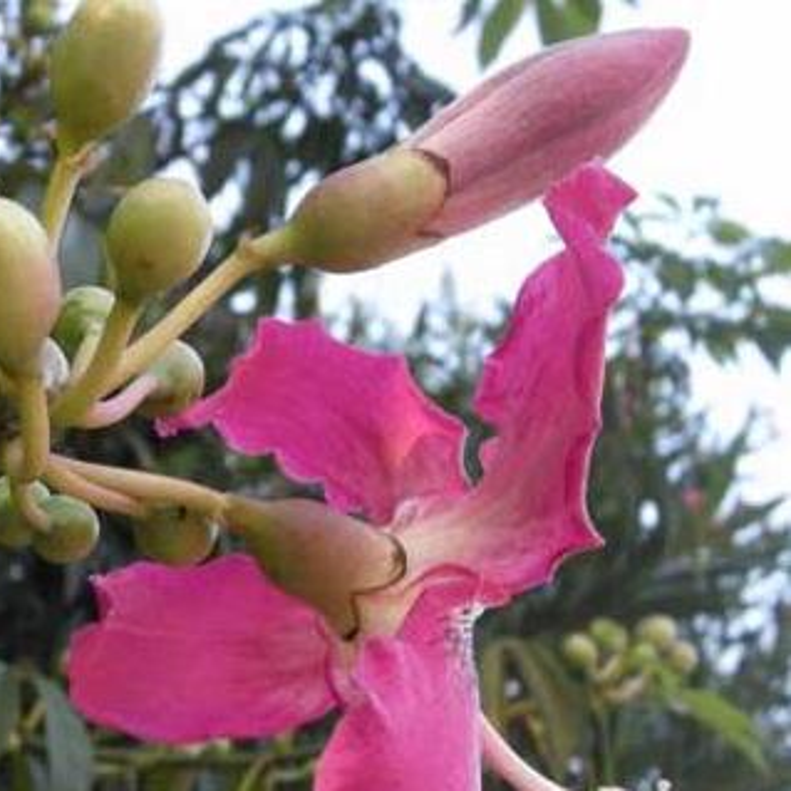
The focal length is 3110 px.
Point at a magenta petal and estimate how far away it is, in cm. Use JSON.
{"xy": [544, 402], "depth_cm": 51.9}
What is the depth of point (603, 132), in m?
0.522
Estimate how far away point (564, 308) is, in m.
0.512
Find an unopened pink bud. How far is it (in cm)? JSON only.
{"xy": [546, 120], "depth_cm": 52.1}
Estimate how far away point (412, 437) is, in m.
0.548
